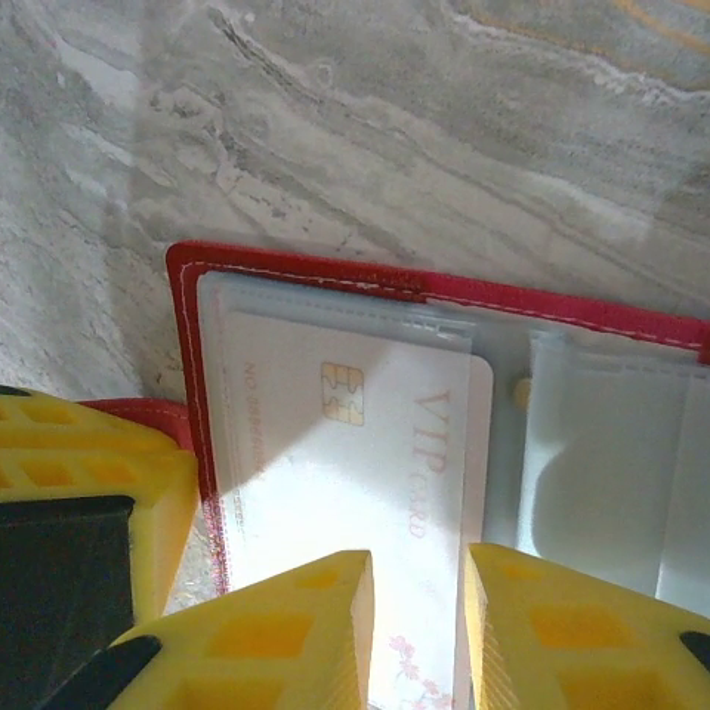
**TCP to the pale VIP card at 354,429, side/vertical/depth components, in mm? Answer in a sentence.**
It's 12 mm to the left, 13 mm up and 23 mm forward.

